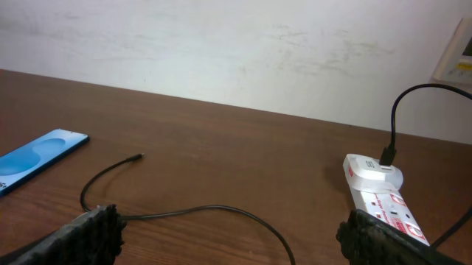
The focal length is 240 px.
(1) Along the approach direction, how far is the phone past the fingertips?
Solution: Looks like 23 centimeters.
(2) Which way should the end effector shift to line up with the phone, left or right?
Solution: For the phone, it's left.
